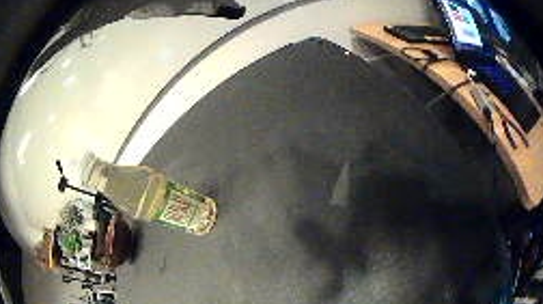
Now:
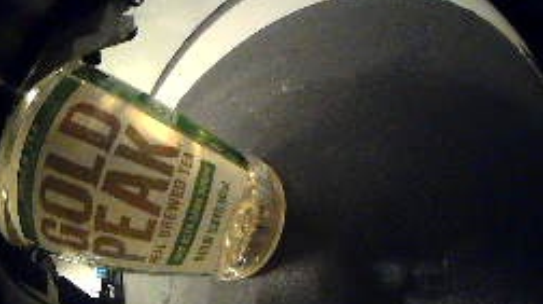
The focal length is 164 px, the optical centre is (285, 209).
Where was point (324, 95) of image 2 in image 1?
[208, 173]
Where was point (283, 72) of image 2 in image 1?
[197, 159]
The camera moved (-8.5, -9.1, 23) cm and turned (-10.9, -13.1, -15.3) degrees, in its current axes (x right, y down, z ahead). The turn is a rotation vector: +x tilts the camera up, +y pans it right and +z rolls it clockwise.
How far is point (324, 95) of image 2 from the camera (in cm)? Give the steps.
In image 1: (208, 173)
Lens distortion: too large to triangulate
Estimated depth ≈ 10.5 cm
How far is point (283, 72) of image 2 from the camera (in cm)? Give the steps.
In image 1: (197, 159)
Lens distortion: too large to triangulate
Estimated depth ≈ 14.8 cm
